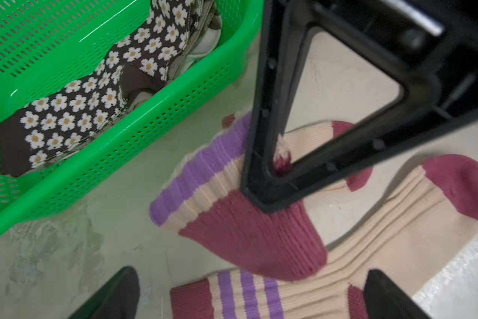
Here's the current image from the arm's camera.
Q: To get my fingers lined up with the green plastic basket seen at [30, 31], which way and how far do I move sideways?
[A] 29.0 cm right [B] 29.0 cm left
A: B
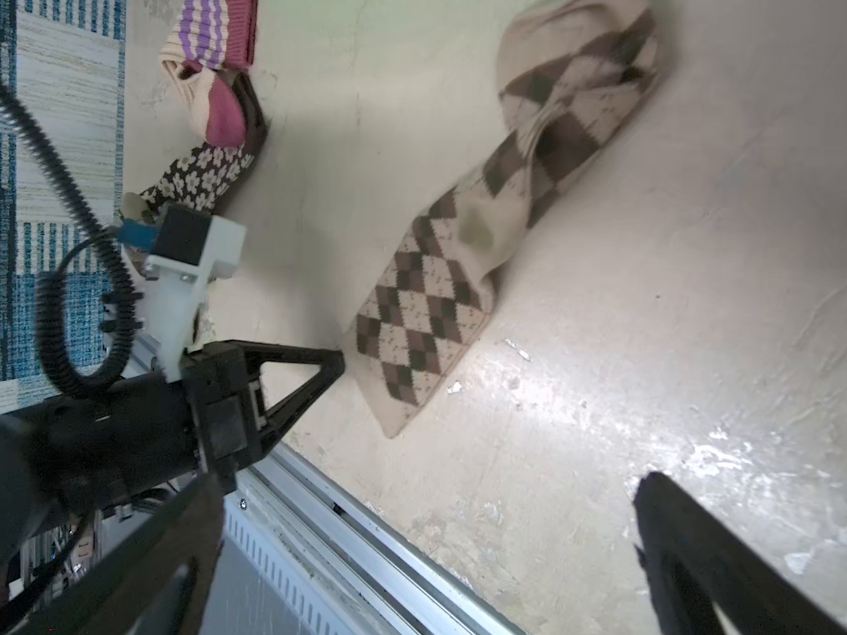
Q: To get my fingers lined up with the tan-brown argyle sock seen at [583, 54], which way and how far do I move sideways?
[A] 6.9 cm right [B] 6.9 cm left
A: A
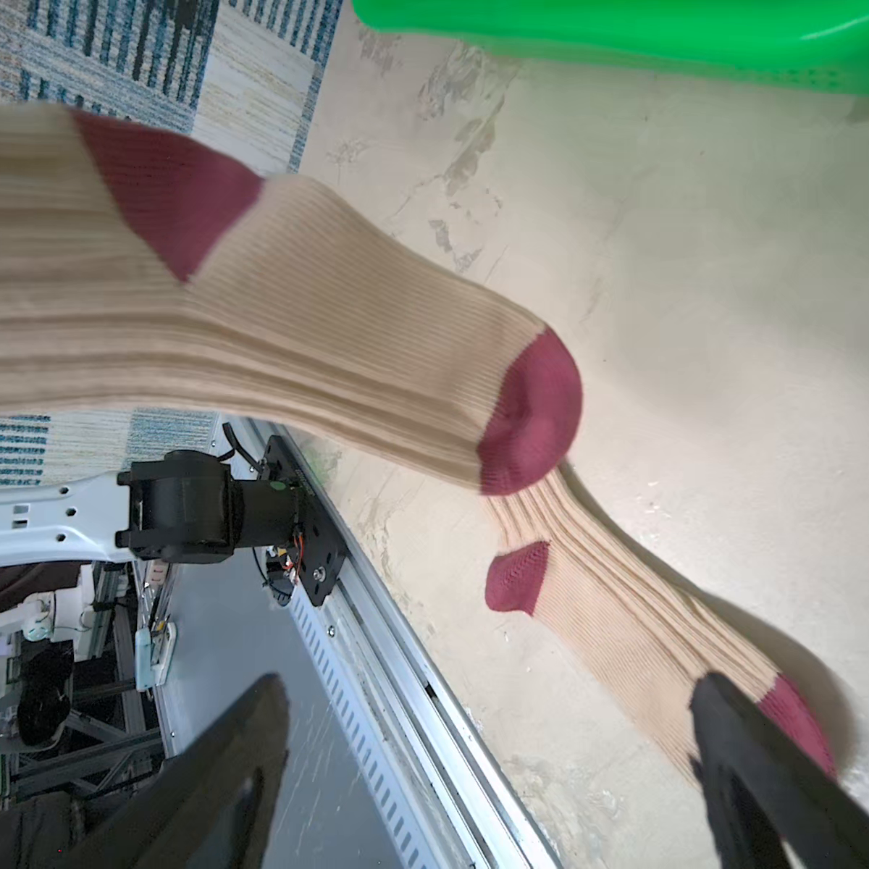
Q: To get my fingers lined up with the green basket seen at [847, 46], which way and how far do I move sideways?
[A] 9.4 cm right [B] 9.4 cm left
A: A
